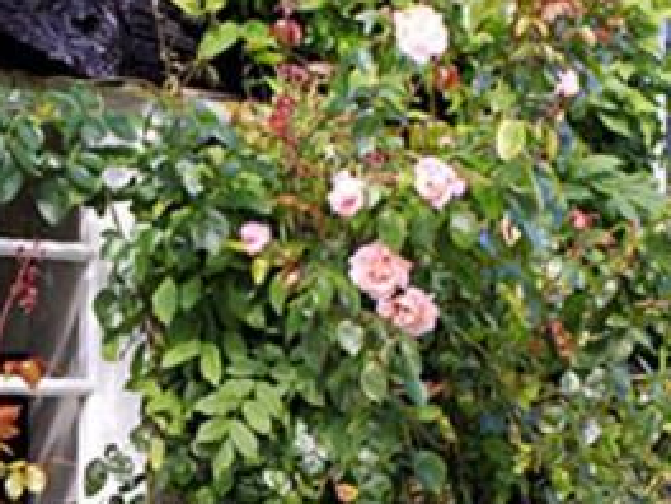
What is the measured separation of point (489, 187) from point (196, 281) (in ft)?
2.49

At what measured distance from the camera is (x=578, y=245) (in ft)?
16.6

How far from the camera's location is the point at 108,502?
5.13 metres

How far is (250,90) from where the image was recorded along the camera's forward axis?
5.41m

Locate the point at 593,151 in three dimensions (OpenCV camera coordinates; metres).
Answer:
(0.68, -0.26, 5.79)

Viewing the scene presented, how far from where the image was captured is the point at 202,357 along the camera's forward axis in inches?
197

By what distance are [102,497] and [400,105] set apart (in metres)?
1.22

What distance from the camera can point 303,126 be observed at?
491 centimetres

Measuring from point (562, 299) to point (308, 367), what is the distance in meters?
0.64

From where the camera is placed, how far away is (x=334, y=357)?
15.9ft

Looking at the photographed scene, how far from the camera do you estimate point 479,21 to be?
4.90m

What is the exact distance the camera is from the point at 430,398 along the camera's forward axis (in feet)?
16.4

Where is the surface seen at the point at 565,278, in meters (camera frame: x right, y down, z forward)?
(0.52, 0.06, 4.99)

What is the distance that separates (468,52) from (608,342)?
761 mm

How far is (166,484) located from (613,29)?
1.50 metres

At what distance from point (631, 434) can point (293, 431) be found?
2.72 feet

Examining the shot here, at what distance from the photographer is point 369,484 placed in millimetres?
4791

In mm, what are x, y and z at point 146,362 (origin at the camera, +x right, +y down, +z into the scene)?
(-448, 262, 5140)
